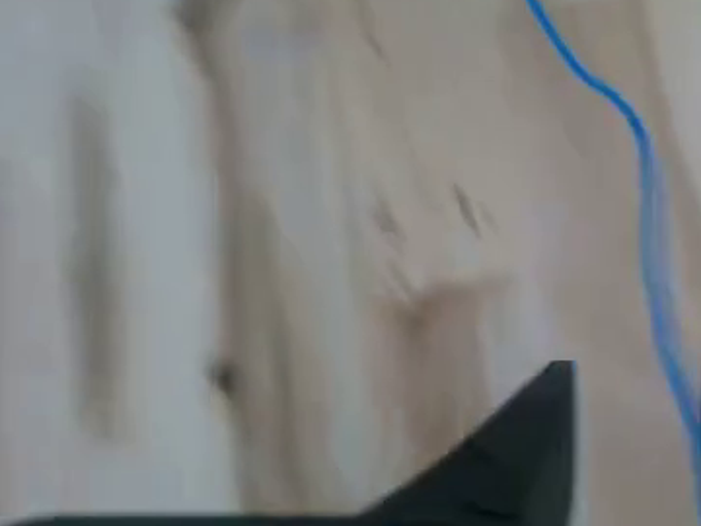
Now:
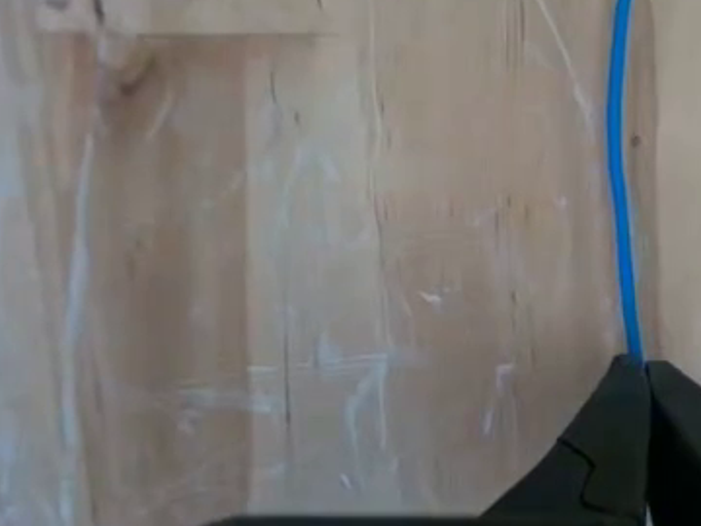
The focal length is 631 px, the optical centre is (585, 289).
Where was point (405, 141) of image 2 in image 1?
[572, 328]
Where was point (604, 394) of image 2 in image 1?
on the gripper
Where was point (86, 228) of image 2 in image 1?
[400, 404]
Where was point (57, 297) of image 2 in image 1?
[386, 446]
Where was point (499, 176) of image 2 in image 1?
[630, 342]
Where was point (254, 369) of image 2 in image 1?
hidden
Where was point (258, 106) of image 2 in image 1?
[486, 320]
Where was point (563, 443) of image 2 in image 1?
on the gripper
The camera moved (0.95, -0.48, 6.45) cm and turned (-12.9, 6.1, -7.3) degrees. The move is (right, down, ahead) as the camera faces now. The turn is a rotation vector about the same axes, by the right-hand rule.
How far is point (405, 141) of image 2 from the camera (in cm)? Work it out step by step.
Match in image 1: (572, 328)
Lens distortion: small
With the camera's turn undone = (572, 328) rotated by (12.9, -6.1, 7.3) degrees = (508, 179)
Disparity in x = 508 − 405 = 103 px
Pixels from centre = 508 − 585 = -77 px
Depth = (focal length × move right − pixels from centre × move ahead) ÷ disparity = (631 × 0.95 − (-77) × 6.45) ÷ 103 = (599.45 − (-496.65)) ÷ 103 = 1096.1 ÷ 103 = 10.6 cm
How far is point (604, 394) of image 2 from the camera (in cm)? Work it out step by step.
Match in image 1: it moves with the camera, so can't triangulate
Depth ≈ 8.8 cm
